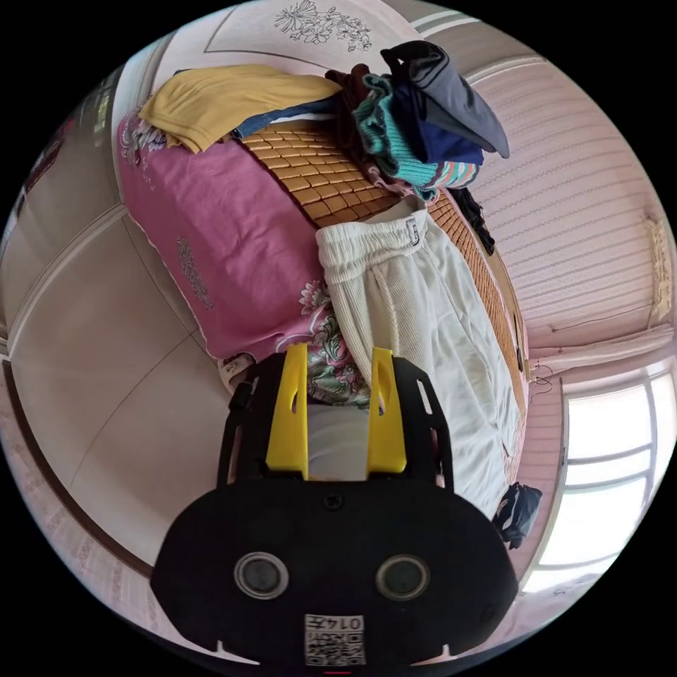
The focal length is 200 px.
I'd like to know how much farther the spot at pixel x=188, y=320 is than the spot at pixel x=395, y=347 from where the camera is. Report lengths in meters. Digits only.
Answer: 0.338
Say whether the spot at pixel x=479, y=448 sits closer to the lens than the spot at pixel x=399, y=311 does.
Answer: no
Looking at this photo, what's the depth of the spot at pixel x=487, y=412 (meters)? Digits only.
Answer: 0.359
